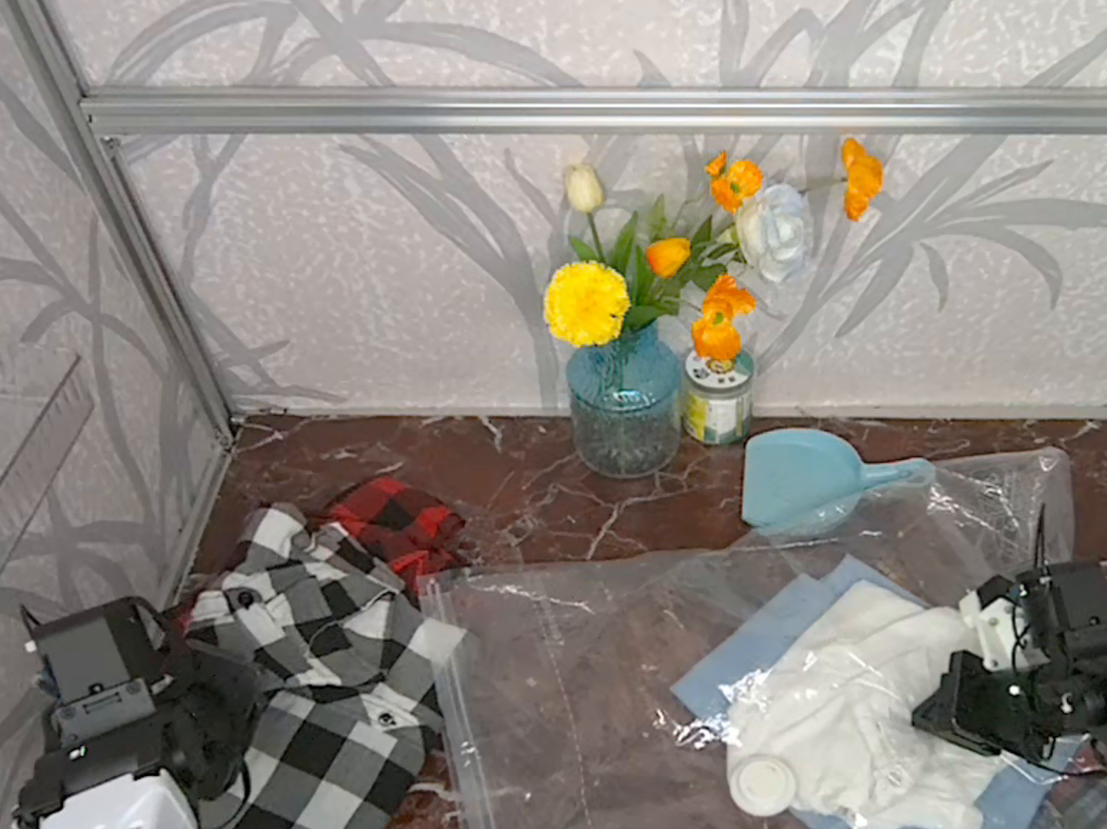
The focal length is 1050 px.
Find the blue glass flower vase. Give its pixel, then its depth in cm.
(628, 422), 110.0 cm
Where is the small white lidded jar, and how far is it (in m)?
(715, 413), 1.175 m
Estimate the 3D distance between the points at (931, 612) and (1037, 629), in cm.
21.6
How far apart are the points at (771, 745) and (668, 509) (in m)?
0.326
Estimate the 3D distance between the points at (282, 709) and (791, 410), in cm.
66.6
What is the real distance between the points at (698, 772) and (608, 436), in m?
0.400
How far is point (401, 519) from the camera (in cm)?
109.9
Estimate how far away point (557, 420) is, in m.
1.239
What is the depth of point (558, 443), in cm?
121.5
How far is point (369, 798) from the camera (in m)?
0.905
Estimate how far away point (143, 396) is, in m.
1.115
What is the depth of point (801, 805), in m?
0.876
